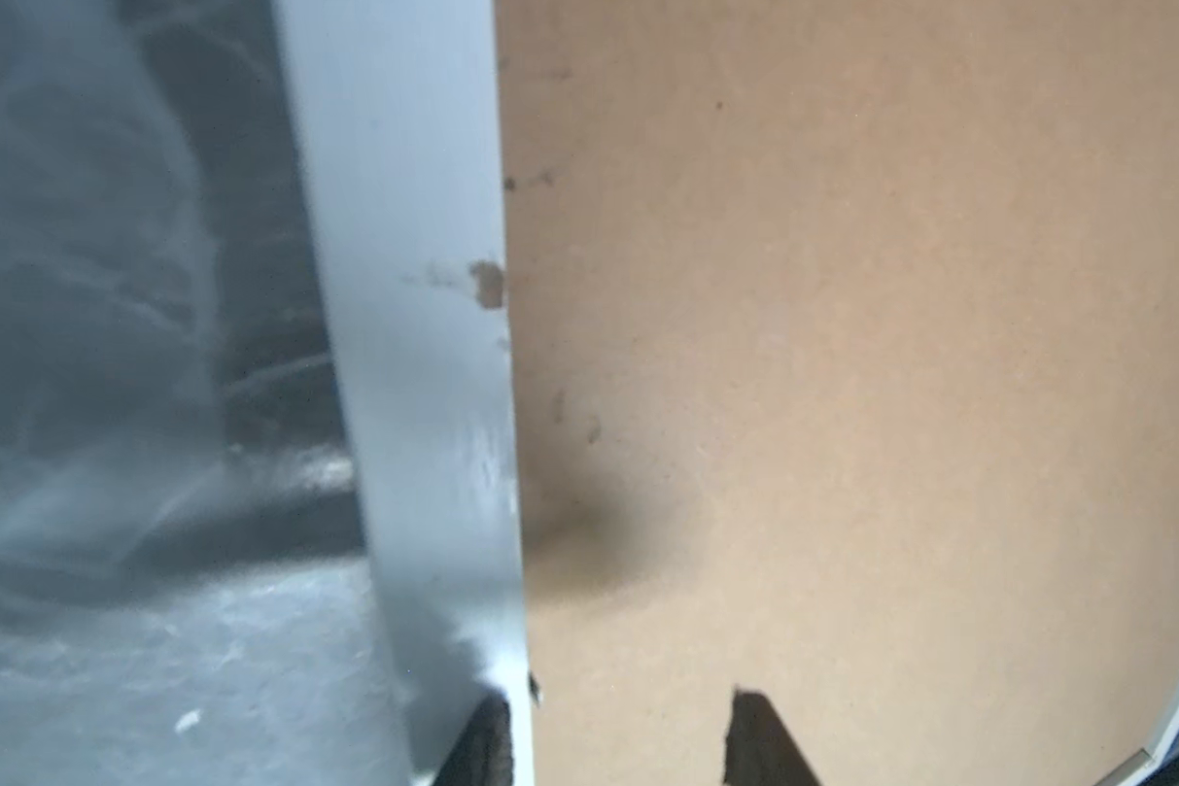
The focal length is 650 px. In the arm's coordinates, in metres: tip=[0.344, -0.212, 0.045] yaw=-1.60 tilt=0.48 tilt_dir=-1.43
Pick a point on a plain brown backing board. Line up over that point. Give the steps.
Plain brown backing board: pixel (991, 82)
Spot straight below the gripper: (567, 635)
Gap right in the image ≈ 0.071 m
Gap up in the image ≈ 0.083 m
Image right, in the arm's axes = (cos(yaw), sin(yaw)) = (cos(-1.60), sin(-1.60)) = (-0.029, -1.000)
Image up, in the arm's axes = (-sin(yaw), cos(yaw)) = (1.000, -0.029)
Move = gap right · image right + gap up · image up = 0.071 · (-0.029, -1.000) + 0.083 · (1.000, -0.029) = (0.081, -0.073) m
Goal = tip + move = (0.344, -0.212) + (0.081, -0.073) = (0.425, -0.285) m
Distance to move = √(0.081² + (-0.073)²) = 0.109 m
Already lined up (within 0.02 m)? 0.109 ≥ 0.02, so no
